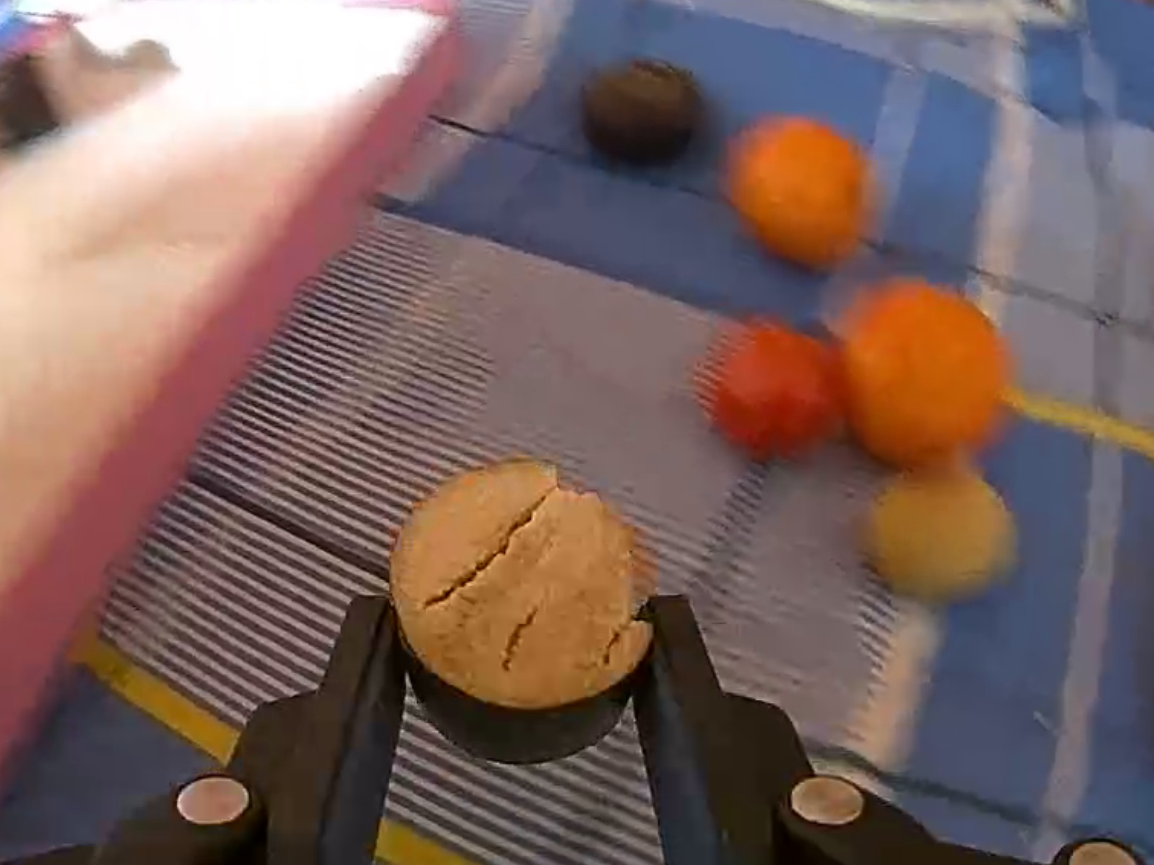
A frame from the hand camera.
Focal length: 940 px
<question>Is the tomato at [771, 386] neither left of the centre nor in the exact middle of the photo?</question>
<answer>yes</answer>
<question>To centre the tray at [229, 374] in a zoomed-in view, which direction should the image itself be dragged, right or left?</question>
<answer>right</answer>
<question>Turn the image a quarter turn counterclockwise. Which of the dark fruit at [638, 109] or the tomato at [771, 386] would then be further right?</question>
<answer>the tomato</answer>
